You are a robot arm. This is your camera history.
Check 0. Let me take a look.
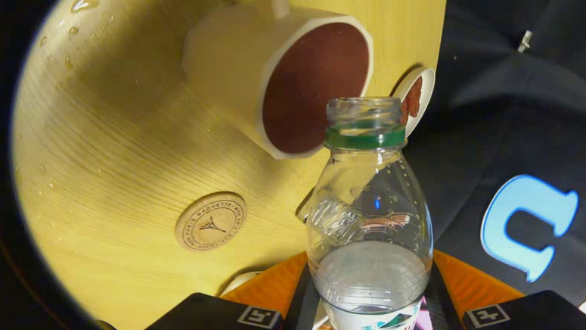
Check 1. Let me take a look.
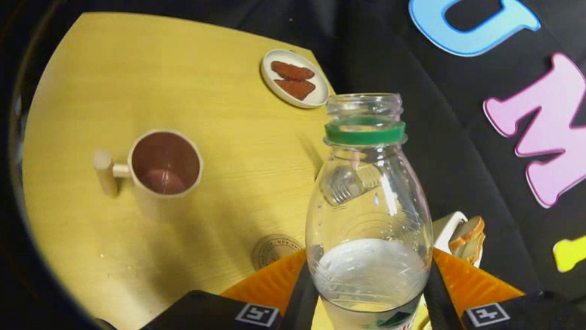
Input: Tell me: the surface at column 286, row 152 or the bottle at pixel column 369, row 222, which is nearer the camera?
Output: The bottle at pixel column 369, row 222
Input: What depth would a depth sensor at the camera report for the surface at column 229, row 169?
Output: Approx. 40.5 cm
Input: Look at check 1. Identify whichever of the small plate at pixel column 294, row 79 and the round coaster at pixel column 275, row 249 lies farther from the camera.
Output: The small plate
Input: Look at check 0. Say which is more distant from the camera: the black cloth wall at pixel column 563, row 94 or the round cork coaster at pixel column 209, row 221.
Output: The black cloth wall
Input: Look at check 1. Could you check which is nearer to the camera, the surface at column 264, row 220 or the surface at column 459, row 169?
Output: The surface at column 264, row 220
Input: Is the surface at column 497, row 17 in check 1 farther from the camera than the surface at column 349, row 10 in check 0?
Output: Yes
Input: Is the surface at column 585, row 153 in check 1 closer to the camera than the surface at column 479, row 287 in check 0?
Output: No
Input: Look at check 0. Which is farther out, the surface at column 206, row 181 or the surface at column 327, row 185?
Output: The surface at column 206, row 181
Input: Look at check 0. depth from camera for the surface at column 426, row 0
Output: Approx. 35.9 cm
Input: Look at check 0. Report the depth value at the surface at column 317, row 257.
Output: Approx. 10.9 cm
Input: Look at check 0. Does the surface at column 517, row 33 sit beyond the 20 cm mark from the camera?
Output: Yes
